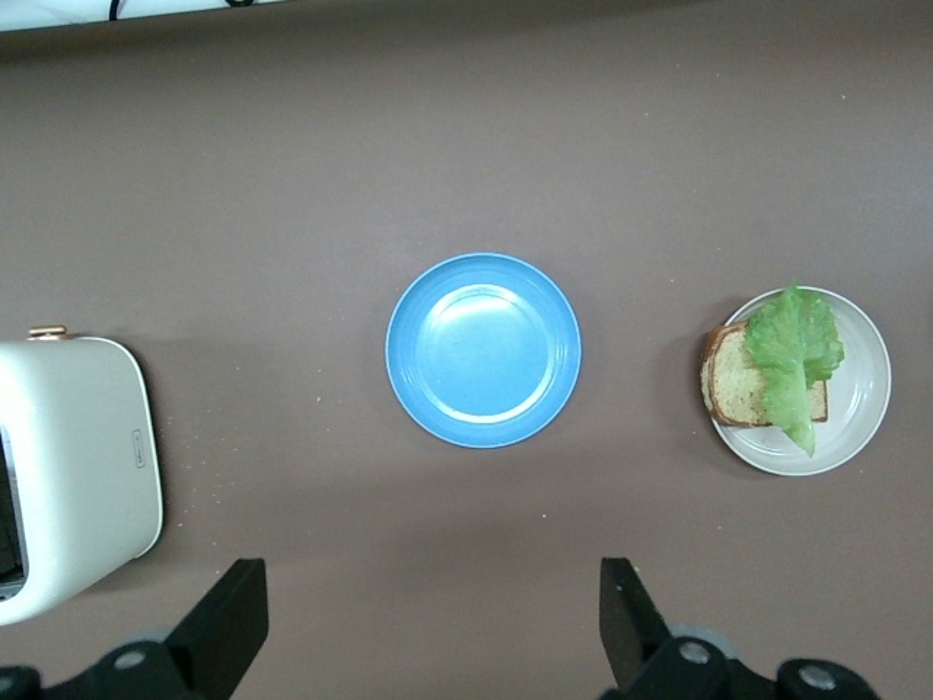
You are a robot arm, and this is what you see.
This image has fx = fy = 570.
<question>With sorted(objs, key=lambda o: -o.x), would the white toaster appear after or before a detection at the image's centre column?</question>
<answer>After.</answer>
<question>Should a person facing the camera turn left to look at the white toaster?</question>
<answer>No.</answer>
